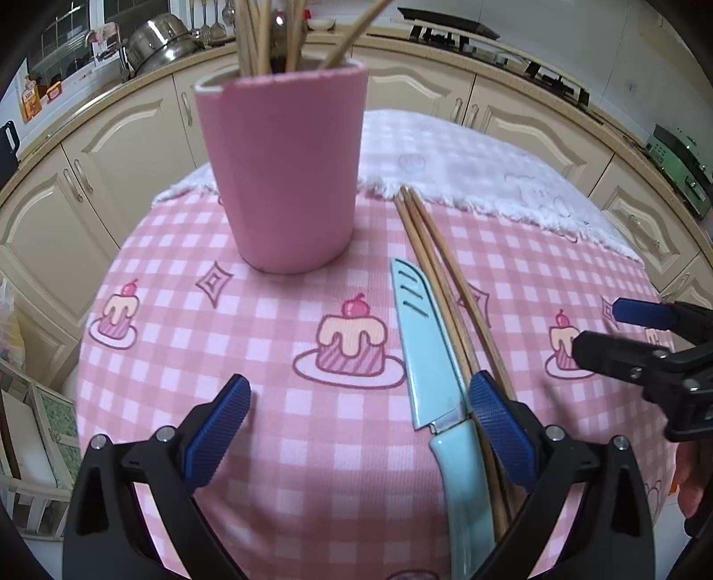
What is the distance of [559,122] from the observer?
43.1 cm

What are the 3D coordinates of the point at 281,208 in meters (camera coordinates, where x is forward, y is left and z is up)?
(0.117, 0.035, 0.041)

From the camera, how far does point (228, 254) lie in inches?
6.41

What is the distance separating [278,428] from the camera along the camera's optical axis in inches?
4.41

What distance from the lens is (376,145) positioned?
246 millimetres

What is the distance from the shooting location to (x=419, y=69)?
0.557 m

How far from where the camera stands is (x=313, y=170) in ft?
0.351

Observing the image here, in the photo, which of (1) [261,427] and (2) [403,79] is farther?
(2) [403,79]

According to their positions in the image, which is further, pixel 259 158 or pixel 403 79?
pixel 403 79

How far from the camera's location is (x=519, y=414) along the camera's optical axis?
7.7cm

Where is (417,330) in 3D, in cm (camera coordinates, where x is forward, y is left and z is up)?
(14.0, -3.0, -1.7)

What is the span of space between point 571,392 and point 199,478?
195 mm

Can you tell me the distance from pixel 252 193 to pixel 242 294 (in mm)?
63

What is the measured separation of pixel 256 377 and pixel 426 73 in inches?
32.56

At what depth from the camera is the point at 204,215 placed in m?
0.182

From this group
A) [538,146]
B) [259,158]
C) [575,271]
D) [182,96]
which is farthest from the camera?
[182,96]

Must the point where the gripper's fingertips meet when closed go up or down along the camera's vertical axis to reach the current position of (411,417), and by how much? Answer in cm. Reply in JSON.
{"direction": "down", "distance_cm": 2.1}

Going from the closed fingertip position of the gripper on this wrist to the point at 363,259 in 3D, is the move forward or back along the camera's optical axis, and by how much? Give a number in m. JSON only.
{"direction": "forward", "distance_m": 0.037}

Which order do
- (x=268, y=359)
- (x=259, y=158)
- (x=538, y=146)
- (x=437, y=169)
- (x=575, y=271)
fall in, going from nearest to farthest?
(x=259, y=158), (x=268, y=359), (x=575, y=271), (x=437, y=169), (x=538, y=146)

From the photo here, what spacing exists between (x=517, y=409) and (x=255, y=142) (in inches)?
5.42

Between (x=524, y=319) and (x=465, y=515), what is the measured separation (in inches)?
4.78

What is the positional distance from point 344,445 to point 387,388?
3.5cm

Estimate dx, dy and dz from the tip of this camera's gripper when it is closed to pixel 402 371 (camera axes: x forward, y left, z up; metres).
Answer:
(0.001, -0.022, -0.001)

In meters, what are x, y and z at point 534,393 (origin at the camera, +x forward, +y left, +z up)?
(0.127, -0.100, -0.054)

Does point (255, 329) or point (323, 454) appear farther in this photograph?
point (255, 329)

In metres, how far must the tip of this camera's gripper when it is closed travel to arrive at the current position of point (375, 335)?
0.021

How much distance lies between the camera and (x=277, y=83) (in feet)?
0.224
